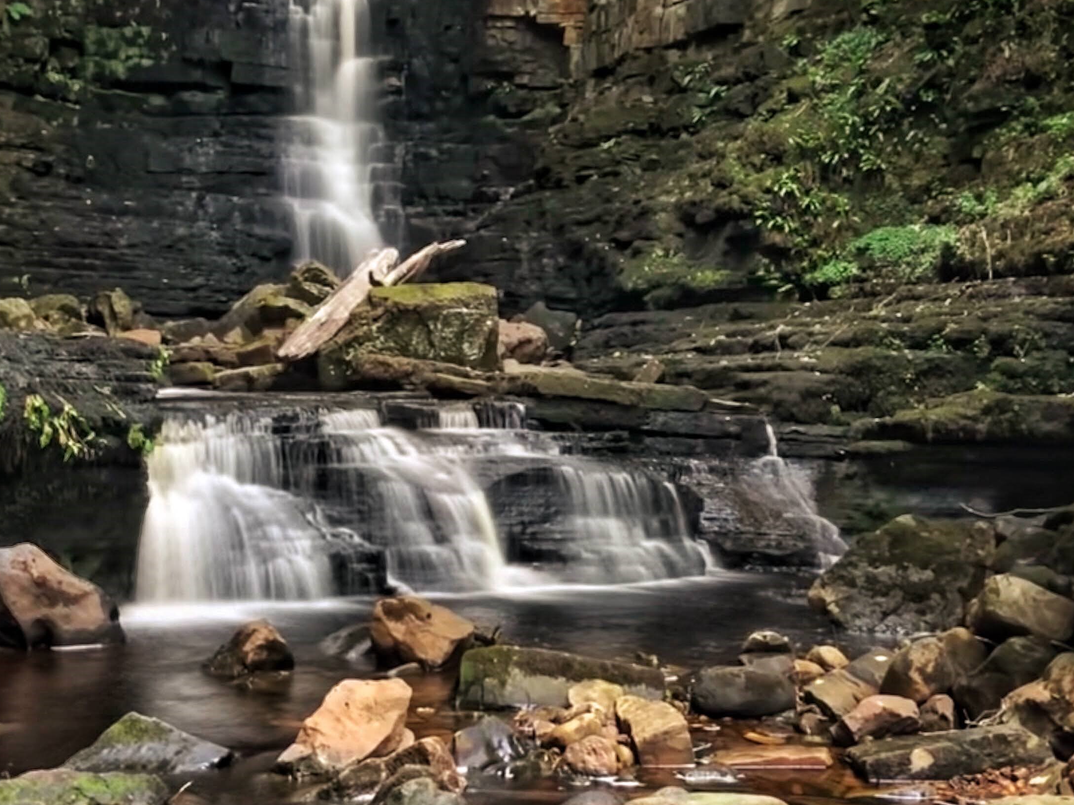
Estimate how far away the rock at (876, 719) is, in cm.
511.3
